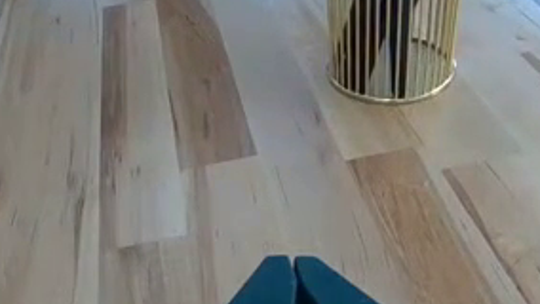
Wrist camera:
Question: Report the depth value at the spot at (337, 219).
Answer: 29.5 centimeters.

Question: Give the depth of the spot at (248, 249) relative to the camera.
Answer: 28.4 centimeters.

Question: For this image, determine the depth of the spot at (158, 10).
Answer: 49.1 centimeters.

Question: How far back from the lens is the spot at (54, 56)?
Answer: 44.7 centimeters.

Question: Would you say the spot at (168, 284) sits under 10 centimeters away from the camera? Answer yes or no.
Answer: No.

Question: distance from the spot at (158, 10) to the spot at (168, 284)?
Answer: 28.1 centimeters.

